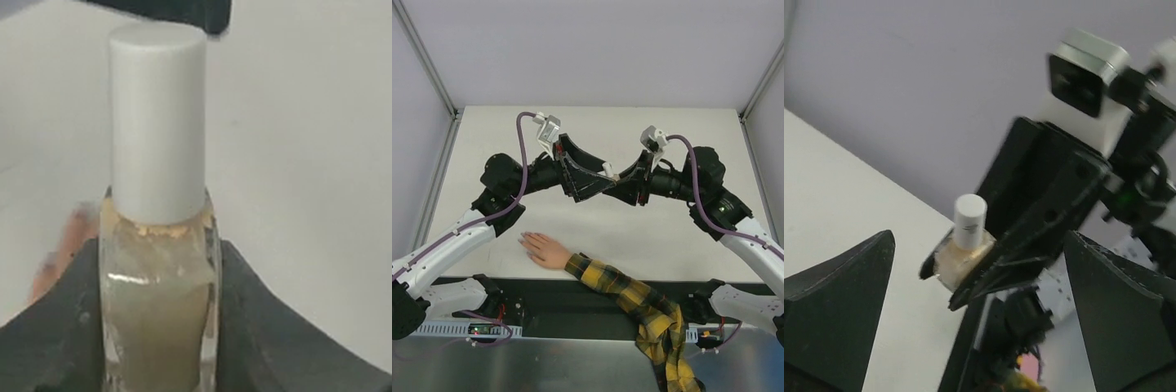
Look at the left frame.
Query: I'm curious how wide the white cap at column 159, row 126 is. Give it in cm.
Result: Approx. 1.5 centimeters
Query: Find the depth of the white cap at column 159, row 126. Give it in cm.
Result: Approx. 10.2 centimeters
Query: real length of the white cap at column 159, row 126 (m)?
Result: Approx. 0.033 meters
